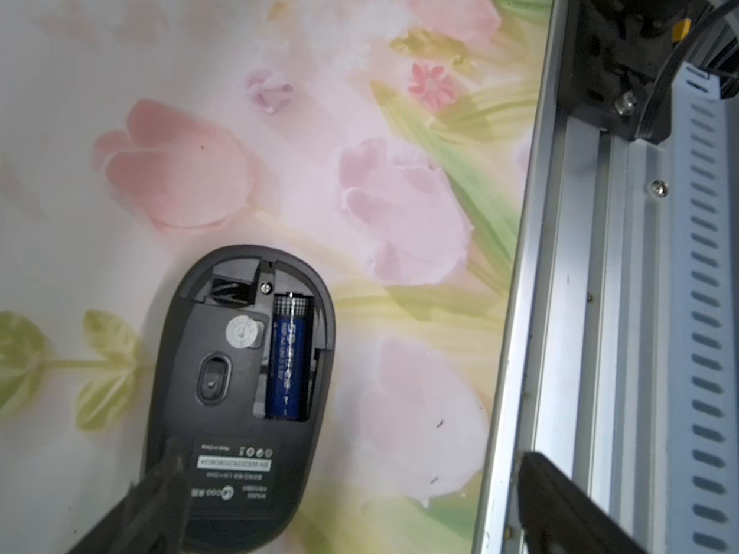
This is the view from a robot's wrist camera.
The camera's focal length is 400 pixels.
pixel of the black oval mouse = (235, 397)
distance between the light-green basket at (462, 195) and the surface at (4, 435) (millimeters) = No light-green basket in view
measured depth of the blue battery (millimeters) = 142
